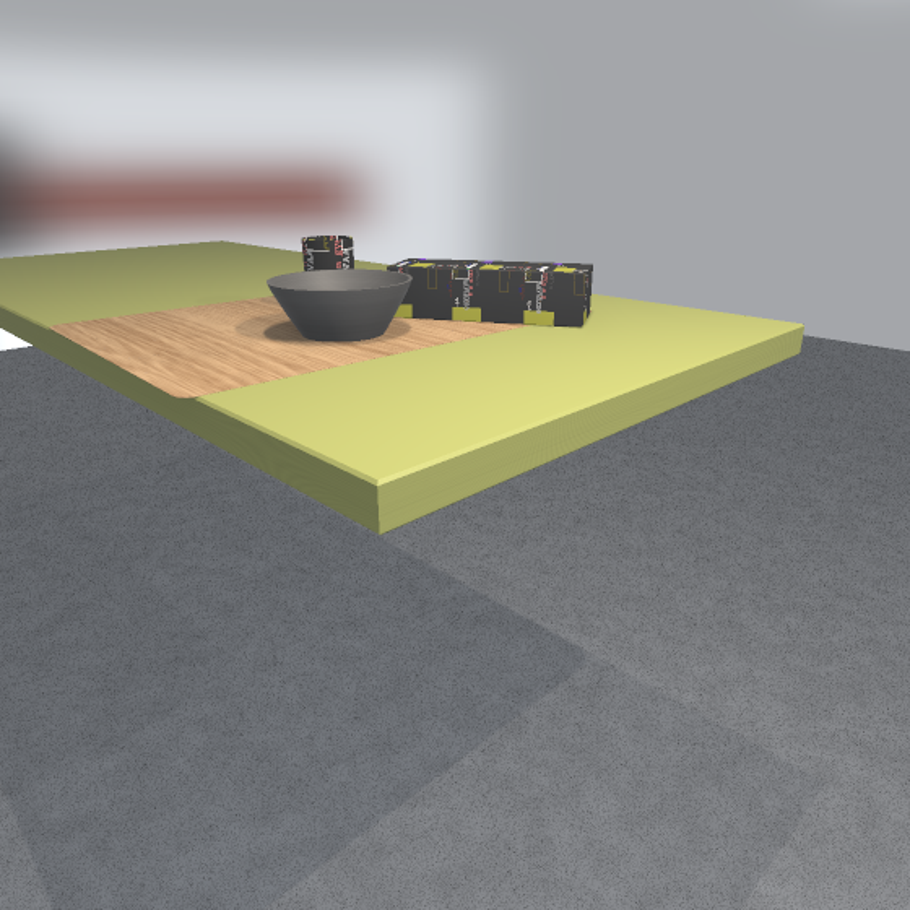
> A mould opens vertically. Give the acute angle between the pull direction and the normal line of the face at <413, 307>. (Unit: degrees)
90 deg
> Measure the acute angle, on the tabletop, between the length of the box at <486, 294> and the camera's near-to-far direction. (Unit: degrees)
74 deg
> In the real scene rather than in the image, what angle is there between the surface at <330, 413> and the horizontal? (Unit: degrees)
0 deg
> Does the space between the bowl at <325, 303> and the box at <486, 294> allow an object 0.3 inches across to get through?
yes
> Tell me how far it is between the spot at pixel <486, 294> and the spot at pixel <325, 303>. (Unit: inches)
6.5 inches
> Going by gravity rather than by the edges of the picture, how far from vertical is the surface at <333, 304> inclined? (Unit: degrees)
27 deg
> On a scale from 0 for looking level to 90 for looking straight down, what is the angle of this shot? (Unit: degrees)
22 deg
